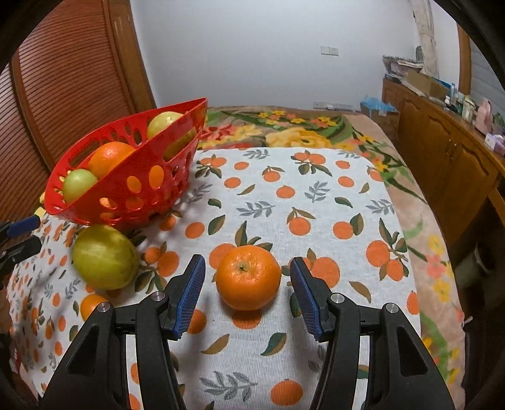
> Which of the green-yellow fruit at pixel (106, 257) or the orange-print cloth at pixel (316, 205) is the shorter distance from the camera? Reply in plain English.
From the camera's viewpoint, the closer of the green-yellow fruit at pixel (106, 257) and the orange-print cloth at pixel (316, 205) is the green-yellow fruit.
> Find the real distance, not the image one, between the basket at pixel (126, 186) and the orange-print cloth at pixel (316, 205). Give it in cm. Reply in plain English.
The distance separating the basket at pixel (126, 186) and the orange-print cloth at pixel (316, 205) is roughly 17.5 cm.
> What's the mandarin at pixel (248, 278)'s width, in cm? Reply in plain English.
The mandarin at pixel (248, 278) measures 4.2 cm across.
> From this vantage point, how far off is the basket at pixel (126, 186), in cm? Reply in plain English.
The camera depth at the basket at pixel (126, 186) is 12.4 cm.
